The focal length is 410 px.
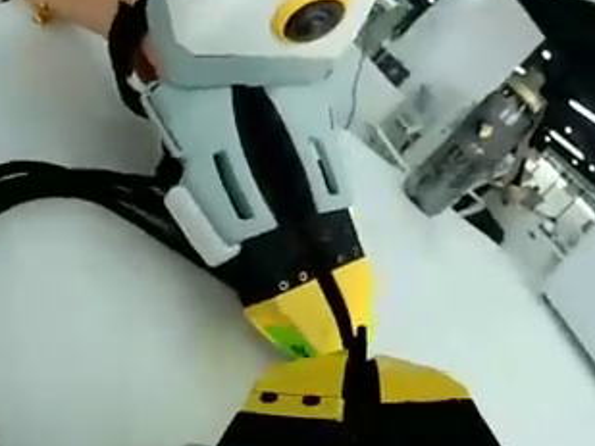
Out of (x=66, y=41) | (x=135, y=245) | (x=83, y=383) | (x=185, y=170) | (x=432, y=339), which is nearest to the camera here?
(x=83, y=383)

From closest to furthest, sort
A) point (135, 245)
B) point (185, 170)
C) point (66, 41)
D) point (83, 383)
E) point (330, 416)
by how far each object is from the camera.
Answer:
1. point (330, 416)
2. point (83, 383)
3. point (185, 170)
4. point (135, 245)
5. point (66, 41)

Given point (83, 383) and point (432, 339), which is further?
point (432, 339)

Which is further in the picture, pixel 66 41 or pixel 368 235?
pixel 368 235

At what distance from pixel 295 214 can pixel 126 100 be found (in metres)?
0.098

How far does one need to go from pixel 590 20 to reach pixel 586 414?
4.702 metres

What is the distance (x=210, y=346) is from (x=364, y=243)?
0.195 m

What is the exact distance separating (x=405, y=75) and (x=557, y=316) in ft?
13.712

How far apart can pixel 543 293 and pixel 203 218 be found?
0.760 m

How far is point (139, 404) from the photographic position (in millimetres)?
112

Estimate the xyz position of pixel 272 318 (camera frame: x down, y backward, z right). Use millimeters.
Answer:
(34, -144, -10)

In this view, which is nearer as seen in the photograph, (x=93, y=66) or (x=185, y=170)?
(x=185, y=170)

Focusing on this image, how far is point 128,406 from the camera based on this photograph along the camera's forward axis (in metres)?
0.108

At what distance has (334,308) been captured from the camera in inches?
6.02

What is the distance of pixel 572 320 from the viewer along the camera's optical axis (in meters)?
0.608

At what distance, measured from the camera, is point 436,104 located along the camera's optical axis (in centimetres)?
427.5

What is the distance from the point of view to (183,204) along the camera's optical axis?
0.454 feet

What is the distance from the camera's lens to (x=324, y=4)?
118mm

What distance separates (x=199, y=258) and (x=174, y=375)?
6.1cm

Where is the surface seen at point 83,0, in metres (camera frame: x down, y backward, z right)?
(-0.118, -0.185, -0.130)

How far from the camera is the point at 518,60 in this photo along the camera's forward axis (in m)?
4.291

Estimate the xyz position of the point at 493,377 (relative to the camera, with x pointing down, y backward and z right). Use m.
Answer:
(0.133, -0.288, 0.152)

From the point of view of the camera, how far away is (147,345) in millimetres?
131
